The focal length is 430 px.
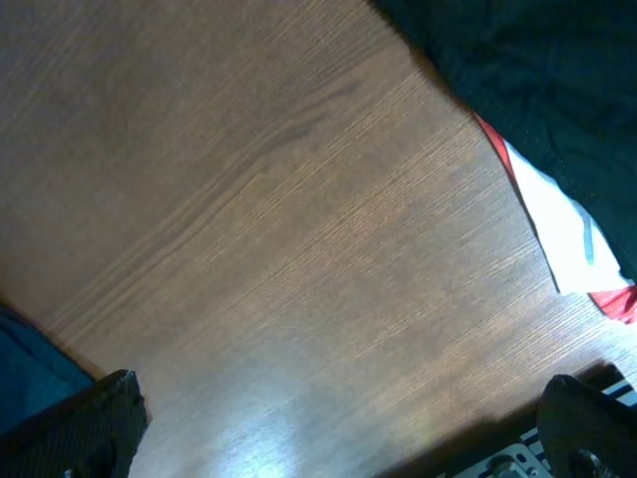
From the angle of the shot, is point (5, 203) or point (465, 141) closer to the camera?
point (465, 141)

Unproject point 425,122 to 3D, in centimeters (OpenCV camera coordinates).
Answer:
(8.3, -9.0, 32.9)

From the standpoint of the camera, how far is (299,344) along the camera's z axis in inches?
15.96

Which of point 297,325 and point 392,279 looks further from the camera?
point 297,325

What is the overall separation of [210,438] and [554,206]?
40.0 centimetres

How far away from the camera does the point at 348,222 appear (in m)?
0.363

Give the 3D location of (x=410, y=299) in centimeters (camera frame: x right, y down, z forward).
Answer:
(8.1, 5.3, 37.3)

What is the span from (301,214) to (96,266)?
208mm

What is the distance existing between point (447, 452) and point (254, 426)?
0.640 feet

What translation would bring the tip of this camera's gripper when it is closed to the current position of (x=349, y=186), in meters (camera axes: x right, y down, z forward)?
(0.021, -0.078, 0.259)

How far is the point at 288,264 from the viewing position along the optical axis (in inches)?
15.09

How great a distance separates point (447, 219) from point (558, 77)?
12.8 cm

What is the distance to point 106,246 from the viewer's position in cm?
40.9

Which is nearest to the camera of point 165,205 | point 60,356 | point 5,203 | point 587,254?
point 587,254

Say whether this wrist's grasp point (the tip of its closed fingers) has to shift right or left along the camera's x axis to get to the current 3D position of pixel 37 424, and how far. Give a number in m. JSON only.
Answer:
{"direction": "left", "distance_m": 0.048}

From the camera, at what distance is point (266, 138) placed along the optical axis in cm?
35.4

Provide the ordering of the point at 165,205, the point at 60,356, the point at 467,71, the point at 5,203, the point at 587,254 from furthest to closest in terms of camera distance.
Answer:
the point at 60,356 > the point at 5,203 > the point at 165,205 > the point at 587,254 > the point at 467,71

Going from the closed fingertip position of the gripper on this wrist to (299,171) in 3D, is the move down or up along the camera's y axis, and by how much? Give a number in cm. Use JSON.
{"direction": "up", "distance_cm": 9.0}

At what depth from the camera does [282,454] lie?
1.470 feet

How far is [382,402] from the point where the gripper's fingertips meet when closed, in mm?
342

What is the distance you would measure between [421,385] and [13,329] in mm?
411

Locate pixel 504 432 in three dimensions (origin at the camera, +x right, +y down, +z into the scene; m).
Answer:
(0.176, 0.182, 0.396)

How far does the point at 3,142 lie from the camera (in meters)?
0.396

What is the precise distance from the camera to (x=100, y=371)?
0.455 metres

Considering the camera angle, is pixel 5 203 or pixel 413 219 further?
pixel 5 203

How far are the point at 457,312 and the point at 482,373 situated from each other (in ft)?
0.216

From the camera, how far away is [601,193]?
0.296 meters
